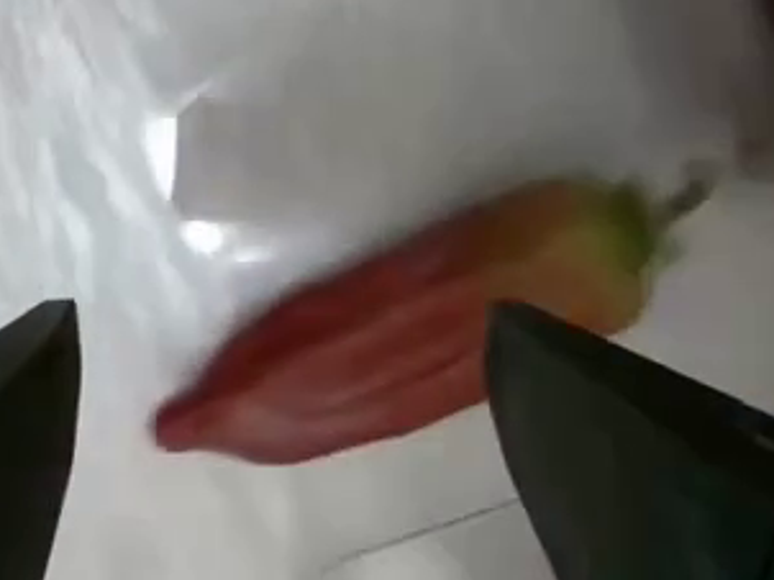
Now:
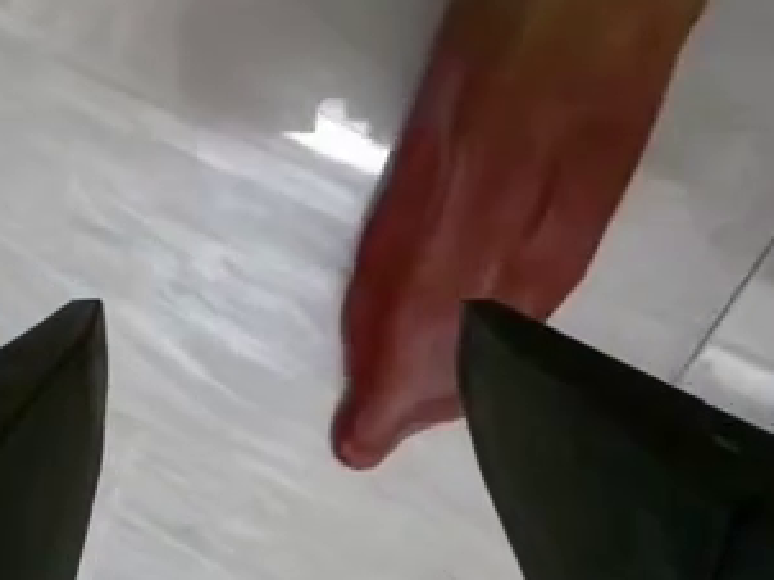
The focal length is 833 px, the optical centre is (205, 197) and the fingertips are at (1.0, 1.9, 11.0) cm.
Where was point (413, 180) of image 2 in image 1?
[361, 293]
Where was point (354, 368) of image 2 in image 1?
[205, 382]
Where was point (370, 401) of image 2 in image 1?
[197, 413]
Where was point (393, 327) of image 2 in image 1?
[259, 376]
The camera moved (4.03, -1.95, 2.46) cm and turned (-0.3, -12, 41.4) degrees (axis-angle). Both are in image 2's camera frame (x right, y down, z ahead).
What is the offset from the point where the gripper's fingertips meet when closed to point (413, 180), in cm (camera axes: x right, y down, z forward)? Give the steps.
In image 1: (361, 293)
Lens distortion: small
With the camera's turn undone = (361, 293) rotated by (0.3, 12, -41.4) degrees = (562, 96)
Shift in x = 562 - 413 = 149 px
Pixels from centre = 562 - 205 = 357 px
Depth = (focal length × move right - pixels from centre × move ahead) / shift = (833 × 4.03 - 357 × 2.46) / 149 = (3356.99 - 878.22) / 149 = 2478.77 / 149 = 16.6 cm
Right of the camera = (x - centre x) × depth / focal length = (413 - 205) × 16.6 / 833 = 4.1 cm
Down from the camera = (y - centre y) × depth / focal length = (180 - 197) × 16.6 / 833 = -0.3 cm
Offset = (right, down, depth) - fingertips = (4.1, -0.3, 16.6) - (1.0, 1.9, 11.0) = (3.1, -2.2, 5.6) cm
Is that point where the fingertips would close? no
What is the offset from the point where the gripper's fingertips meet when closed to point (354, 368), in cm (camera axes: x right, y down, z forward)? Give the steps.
In image 1: (205, 382)
Lens distortion: small
With the camera's turn undone = (205, 382) rotated by (0.3, 12, -41.4) degrees = (494, 275)
Shift in x = 494 - 354 = 140 px
Pixels from centre = 494 - 205 = 289 px
Depth = (focal length × move right - pixels from centre × move ahead) / shift = (833 × 4.03 - 289 × 2.46) / 140 = (3356.99 - 710.94) / 140 = 2646.05 / 140 = 18.9 cm
Right of the camera = (x - centre x) × depth / focal length = (354 - 205) × 18.9 / 833 = 3.4 cm
Down from the camera = (y - centre y) × depth / focal length = (368 - 197) × 18.9 / 833 = 3.9 cm
Offset = (right, down, depth) - fingertips = (3.4, 3.9, 18.9) - (1.0, 1.9, 11.0) = (2.4, 2.0, 7.9) cm
Is that point where the fingertips would close? no
